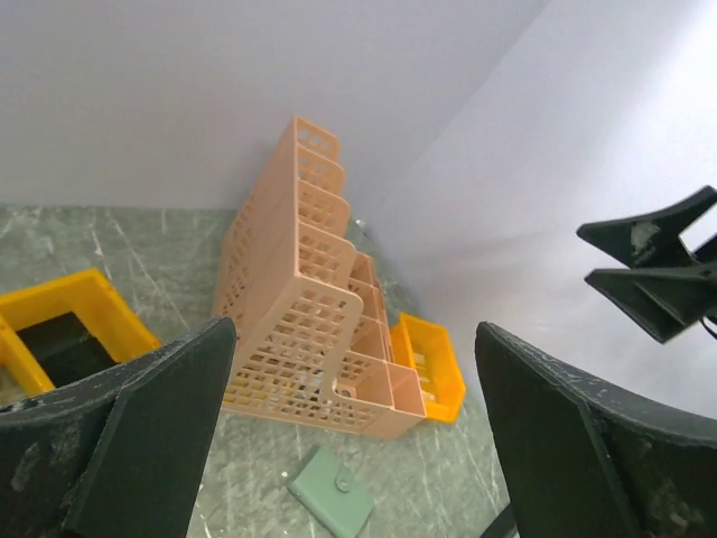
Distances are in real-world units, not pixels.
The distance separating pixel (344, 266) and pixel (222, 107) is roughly 0.324 m.
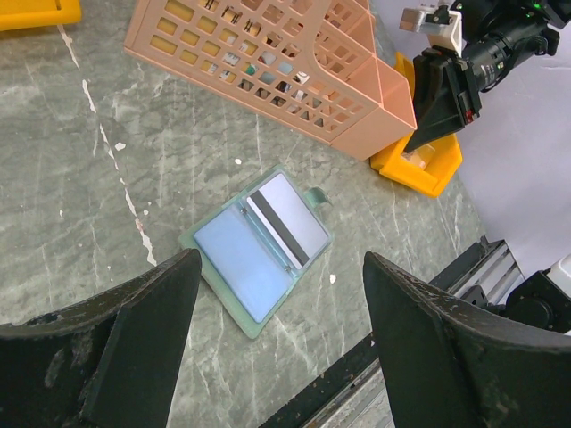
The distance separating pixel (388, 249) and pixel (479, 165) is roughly 0.354 m.
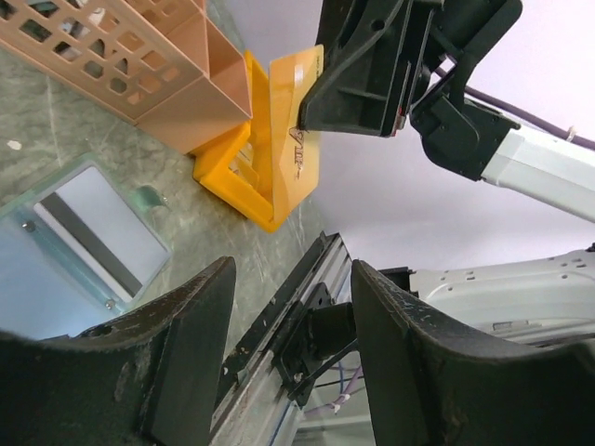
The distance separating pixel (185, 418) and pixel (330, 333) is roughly 0.383 m.
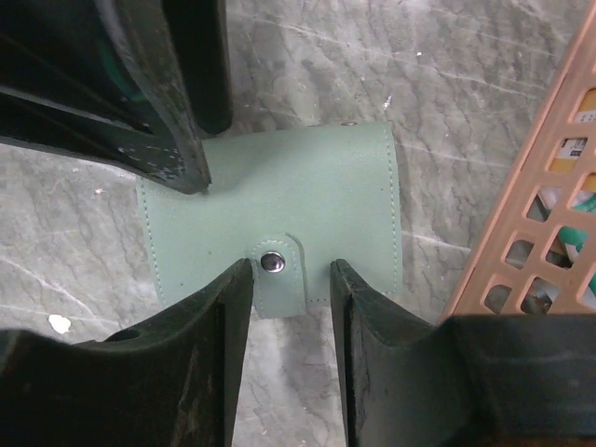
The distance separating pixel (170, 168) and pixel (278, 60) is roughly 0.074 m.
